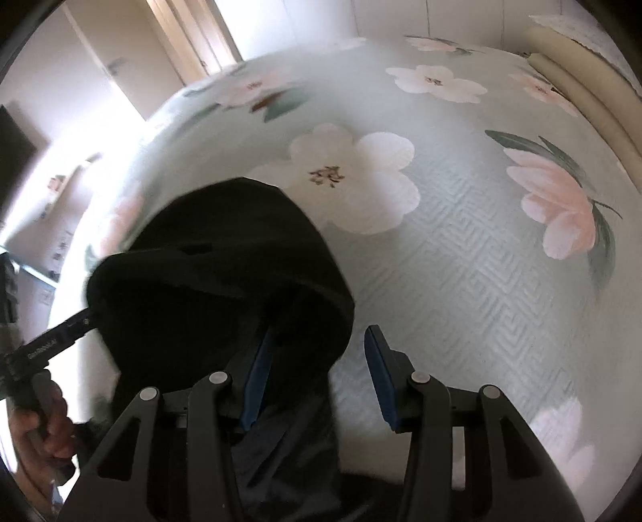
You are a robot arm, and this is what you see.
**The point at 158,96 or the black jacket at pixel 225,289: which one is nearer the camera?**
black jacket at pixel 225,289

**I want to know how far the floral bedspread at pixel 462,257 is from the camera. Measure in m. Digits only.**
0.181

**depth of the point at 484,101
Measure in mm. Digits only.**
273

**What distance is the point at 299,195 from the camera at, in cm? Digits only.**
24.4

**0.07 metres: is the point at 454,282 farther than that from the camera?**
Yes.

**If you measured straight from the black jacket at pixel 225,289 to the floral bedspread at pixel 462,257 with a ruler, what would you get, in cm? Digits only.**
17.9

